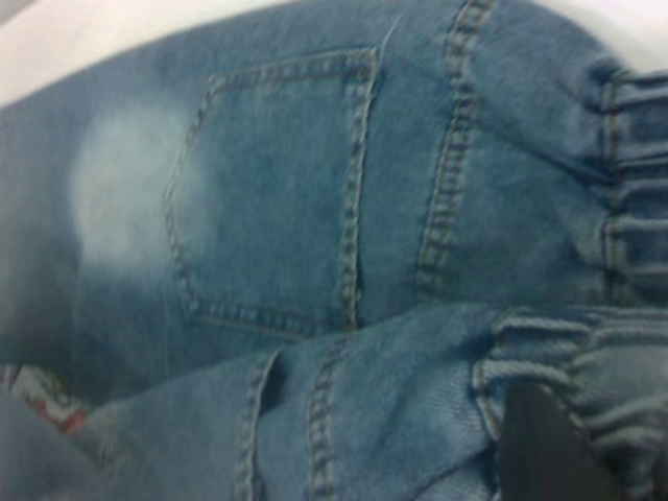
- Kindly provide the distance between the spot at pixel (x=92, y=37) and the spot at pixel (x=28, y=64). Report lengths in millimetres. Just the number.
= 91
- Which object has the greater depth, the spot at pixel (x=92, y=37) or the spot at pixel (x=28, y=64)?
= spot at pixel (x=28, y=64)
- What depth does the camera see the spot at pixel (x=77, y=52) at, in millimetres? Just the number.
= 405
